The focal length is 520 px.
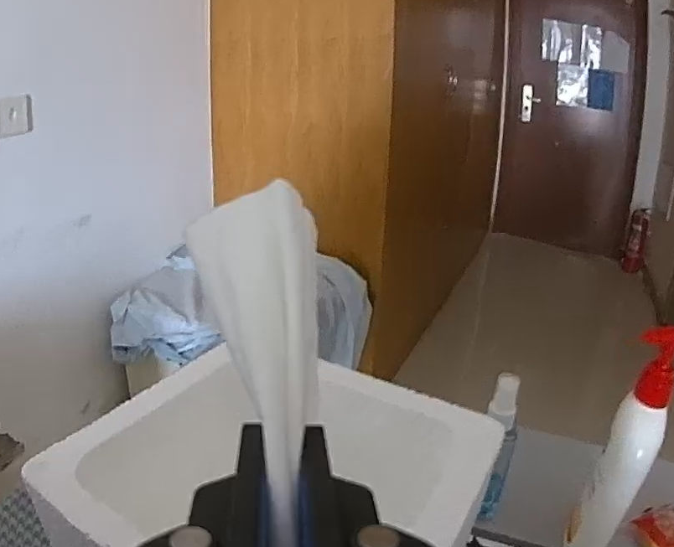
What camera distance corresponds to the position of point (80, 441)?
219mm

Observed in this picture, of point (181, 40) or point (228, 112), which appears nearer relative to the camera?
point (181, 40)

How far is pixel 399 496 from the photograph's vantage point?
277 mm

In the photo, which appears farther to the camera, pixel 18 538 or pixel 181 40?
pixel 181 40

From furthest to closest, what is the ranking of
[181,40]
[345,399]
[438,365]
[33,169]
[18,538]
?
[438,365] > [181,40] > [33,169] > [18,538] > [345,399]

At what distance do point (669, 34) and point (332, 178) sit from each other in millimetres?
3023

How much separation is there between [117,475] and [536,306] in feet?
8.679

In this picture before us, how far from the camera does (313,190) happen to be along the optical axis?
1.492 metres

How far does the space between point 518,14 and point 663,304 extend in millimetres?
2173

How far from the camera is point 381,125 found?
134.4cm

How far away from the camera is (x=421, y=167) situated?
1.690 meters

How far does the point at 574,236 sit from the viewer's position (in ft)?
11.594

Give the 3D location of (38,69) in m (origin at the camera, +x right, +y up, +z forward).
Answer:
(-0.653, 0.476, 0.950)

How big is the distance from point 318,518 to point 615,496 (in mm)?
318

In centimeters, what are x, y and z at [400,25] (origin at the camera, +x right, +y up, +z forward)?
(18.4, 67.2, 127.5)

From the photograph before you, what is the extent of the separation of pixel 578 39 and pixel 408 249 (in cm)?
254.3

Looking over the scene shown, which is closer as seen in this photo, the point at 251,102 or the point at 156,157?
the point at 156,157

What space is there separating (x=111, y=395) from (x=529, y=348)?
1.727 meters

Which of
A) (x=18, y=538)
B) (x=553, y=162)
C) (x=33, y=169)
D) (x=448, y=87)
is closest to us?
(x=18, y=538)

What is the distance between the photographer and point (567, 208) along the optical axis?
3492 millimetres

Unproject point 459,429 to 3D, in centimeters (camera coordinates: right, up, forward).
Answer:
(6.4, -7.9, 25.1)

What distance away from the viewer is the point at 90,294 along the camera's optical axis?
123.4 centimetres

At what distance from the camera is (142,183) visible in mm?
1341
